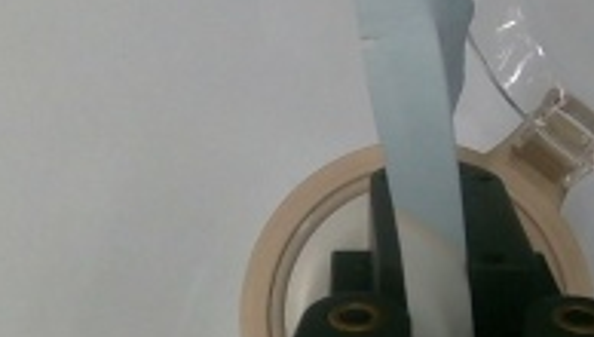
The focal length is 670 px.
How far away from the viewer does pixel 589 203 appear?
0.24m

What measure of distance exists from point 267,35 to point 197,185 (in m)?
0.06

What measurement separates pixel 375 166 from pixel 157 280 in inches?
4.87

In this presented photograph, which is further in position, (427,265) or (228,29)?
(228,29)

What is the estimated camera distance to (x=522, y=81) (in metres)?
0.13

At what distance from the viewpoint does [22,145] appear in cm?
26.2

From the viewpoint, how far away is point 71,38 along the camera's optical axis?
270 mm

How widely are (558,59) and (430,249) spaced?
2.51 inches

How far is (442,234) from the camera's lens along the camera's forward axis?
90 mm

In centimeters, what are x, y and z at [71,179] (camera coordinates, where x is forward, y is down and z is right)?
(25.7, 0.5, -8.1)

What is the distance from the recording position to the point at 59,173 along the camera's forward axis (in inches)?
10.16

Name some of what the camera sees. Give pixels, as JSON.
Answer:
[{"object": "sachet", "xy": [421, 96]}]

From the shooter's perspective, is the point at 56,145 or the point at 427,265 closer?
the point at 427,265

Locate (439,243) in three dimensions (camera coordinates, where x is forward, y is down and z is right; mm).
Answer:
(89, 10, 20)

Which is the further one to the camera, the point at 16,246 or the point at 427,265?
the point at 16,246

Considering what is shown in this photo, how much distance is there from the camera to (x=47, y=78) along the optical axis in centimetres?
26.7

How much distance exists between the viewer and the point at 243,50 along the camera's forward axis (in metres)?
0.26

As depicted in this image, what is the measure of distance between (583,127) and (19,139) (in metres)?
0.21
